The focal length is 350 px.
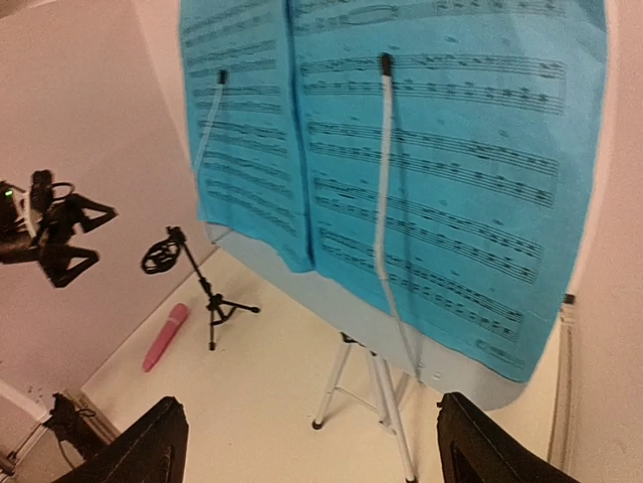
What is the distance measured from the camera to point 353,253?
24.4 cm

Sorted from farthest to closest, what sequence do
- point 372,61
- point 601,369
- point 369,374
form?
point 369,374 > point 601,369 > point 372,61

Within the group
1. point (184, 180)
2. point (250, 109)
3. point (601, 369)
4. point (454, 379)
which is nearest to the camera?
point (454, 379)

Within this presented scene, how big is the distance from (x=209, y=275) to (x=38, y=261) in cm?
75.2

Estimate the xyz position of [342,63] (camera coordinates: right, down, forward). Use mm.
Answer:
(16, -102, 180)

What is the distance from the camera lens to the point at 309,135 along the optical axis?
231 mm

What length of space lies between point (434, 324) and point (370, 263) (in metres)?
0.060

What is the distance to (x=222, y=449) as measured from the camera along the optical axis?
59.7 cm

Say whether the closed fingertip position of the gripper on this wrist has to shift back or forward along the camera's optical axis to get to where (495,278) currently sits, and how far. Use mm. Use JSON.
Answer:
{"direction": "forward", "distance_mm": 67}

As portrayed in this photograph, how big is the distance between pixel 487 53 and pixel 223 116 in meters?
0.257

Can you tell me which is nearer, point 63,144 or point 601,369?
point 601,369

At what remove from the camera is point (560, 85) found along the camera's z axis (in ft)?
0.332

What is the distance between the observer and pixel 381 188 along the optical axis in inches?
7.81

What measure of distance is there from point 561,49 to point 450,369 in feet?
0.606

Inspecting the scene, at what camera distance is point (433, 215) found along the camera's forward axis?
0.578ft

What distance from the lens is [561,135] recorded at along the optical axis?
0.109m

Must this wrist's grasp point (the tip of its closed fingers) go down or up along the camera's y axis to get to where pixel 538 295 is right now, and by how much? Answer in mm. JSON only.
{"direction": "up", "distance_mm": 26}

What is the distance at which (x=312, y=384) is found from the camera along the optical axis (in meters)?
0.691

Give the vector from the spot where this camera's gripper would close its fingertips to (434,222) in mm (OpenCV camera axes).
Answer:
(65, -62, 84)

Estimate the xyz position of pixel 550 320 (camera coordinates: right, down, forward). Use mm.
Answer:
(118, 39, 143)

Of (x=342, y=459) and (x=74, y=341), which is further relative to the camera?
(x=74, y=341)

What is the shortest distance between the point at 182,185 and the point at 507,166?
3.538 ft

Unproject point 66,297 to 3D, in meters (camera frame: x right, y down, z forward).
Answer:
(-0.666, 0.148, 0.757)

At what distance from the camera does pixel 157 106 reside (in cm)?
93.2

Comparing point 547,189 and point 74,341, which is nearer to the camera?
point 547,189

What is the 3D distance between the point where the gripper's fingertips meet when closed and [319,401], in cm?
62.3

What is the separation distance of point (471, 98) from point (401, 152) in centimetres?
5.2
